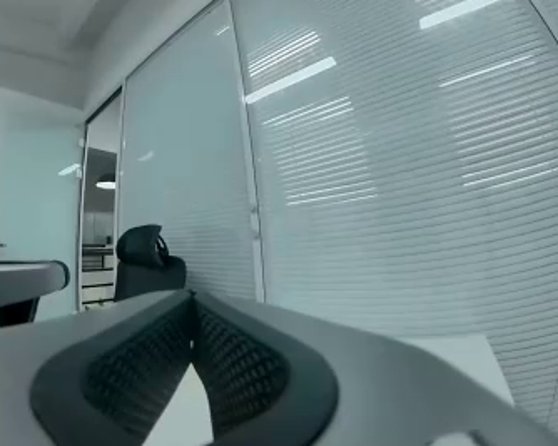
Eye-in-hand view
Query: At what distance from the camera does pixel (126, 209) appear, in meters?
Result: 1.407 m from the camera.
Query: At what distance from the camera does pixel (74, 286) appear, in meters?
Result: 1.861 m from the camera.
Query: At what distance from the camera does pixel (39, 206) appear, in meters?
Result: 1.570 m from the camera.
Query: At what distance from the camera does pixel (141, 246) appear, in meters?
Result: 0.912 m from the camera.
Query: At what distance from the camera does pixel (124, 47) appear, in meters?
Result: 1.508 m from the camera.
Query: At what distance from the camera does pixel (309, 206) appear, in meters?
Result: 0.866 m from the camera.
